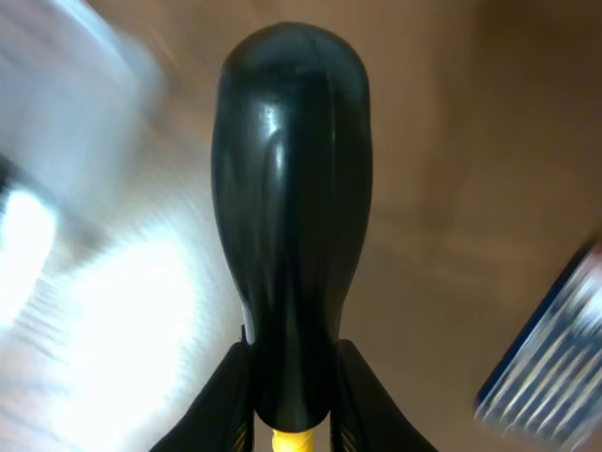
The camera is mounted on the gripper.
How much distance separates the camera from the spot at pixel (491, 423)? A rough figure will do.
29 centimetres
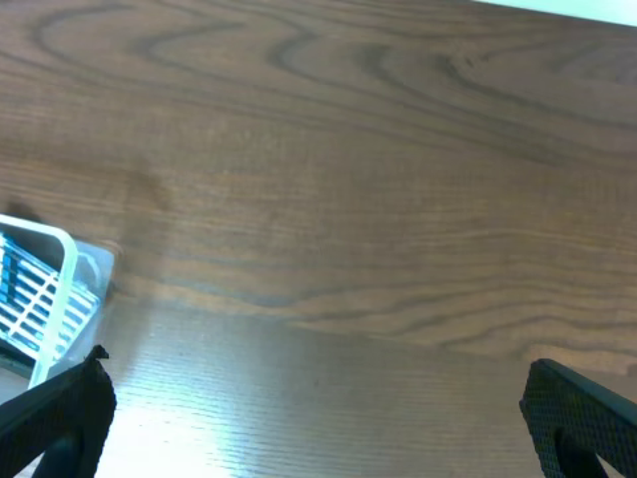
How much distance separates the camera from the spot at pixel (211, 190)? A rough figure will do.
41 centimetres
